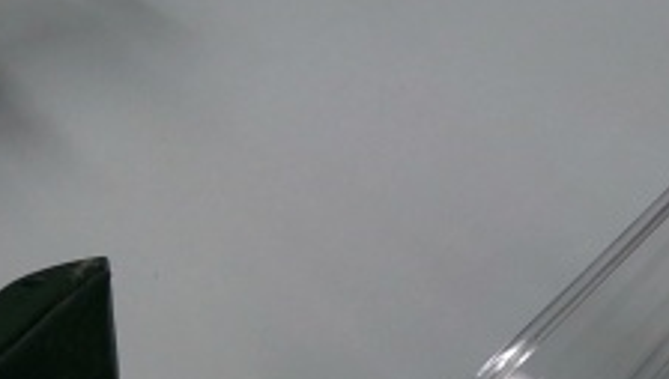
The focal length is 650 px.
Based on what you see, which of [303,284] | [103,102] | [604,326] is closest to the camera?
[604,326]

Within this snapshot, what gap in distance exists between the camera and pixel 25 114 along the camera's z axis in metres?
0.325

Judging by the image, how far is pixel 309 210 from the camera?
0.789 feet

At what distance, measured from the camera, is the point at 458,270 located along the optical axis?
0.209 metres

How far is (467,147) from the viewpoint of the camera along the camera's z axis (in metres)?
0.245

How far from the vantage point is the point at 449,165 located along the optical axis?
241 mm

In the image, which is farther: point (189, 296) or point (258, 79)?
point (258, 79)

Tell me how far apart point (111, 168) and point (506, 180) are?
16.5cm

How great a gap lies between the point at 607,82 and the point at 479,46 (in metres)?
0.058

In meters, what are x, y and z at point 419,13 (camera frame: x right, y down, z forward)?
(0.040, -0.082, 0.310)

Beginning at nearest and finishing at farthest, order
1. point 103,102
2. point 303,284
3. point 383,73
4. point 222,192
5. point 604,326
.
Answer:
point 604,326 → point 303,284 → point 222,192 → point 383,73 → point 103,102

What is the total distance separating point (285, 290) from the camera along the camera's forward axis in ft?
0.717

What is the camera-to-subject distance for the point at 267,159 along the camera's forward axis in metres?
0.264

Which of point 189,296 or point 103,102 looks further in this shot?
point 103,102

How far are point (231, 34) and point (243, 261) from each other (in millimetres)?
146

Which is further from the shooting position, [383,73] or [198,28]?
[198,28]

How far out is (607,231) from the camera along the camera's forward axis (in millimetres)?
206

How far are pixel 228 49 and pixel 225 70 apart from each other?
0.017 m

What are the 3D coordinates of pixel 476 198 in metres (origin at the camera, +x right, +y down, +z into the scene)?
(0.050, 0.003, 0.227)

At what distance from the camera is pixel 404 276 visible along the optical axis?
0.694 ft

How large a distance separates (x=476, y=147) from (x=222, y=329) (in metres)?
0.114

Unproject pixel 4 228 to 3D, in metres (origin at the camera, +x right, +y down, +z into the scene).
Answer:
(-0.137, 0.016, 0.272)

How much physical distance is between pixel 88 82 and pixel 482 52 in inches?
7.64
